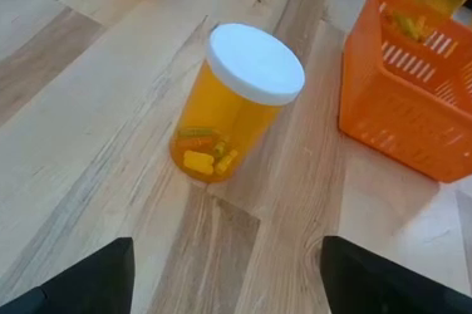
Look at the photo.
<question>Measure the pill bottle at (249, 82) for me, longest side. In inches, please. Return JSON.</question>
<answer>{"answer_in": 3.0}</answer>
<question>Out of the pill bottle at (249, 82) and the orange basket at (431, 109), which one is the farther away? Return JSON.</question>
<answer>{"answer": "orange basket"}</answer>
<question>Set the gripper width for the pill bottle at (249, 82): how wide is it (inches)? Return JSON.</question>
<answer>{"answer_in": 1.5}</answer>
